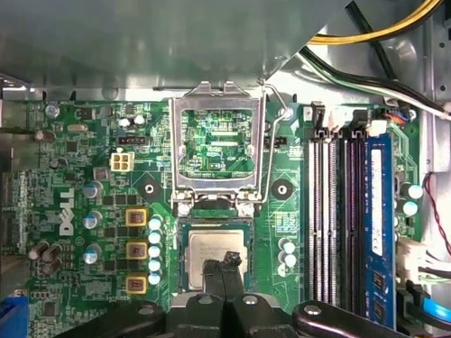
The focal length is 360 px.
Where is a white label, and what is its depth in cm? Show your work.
Pixel: (375, 153)
Edge pixels: (376, 150), (376, 253)
Size in pixels = 253 − 150 = 103 px
True size ≈ 5.3 cm
Depth = focal length × true size / size in pixels = 360 × 5.3 / 103 = 18.5 cm
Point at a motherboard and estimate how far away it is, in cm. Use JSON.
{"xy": [98, 224], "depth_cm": 20.0}
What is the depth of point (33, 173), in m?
0.201
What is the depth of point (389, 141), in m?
0.174
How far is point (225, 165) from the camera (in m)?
0.203
